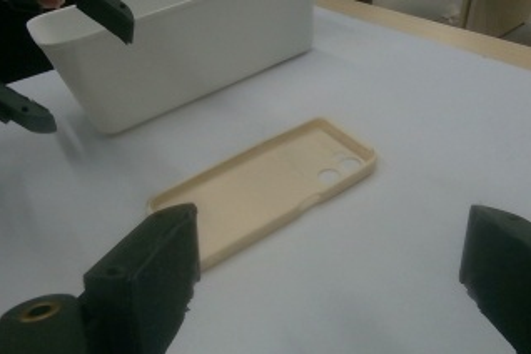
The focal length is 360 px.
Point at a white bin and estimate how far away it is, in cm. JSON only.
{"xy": [207, 42], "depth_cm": 35.2}
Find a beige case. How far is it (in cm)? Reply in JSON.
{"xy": [256, 191], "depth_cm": 28.0}
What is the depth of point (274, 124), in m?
0.338
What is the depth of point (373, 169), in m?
0.281
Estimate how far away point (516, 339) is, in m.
0.077
